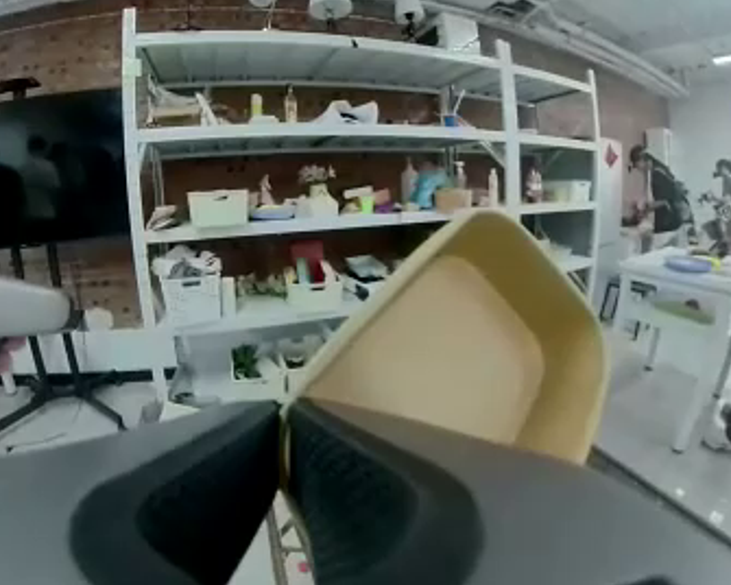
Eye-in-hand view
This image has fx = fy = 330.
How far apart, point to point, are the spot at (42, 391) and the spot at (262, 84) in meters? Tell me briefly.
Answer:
Just about 2.27 m.
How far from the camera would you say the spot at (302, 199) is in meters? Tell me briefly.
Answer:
Estimated at 1.48 m.
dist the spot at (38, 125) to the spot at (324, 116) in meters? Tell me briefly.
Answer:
It's about 1.45 m.
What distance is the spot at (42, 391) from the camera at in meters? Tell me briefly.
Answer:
Somewhere near 1.29 m.
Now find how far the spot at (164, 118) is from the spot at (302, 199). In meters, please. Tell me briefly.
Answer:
Roughly 0.74 m in a straight line.
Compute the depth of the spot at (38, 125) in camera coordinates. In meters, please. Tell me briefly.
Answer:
Maybe 0.90 m.
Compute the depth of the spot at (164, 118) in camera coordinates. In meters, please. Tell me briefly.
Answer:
Roughly 1.12 m.
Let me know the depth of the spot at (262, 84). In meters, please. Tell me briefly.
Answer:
It's roughly 1.69 m from the lens.
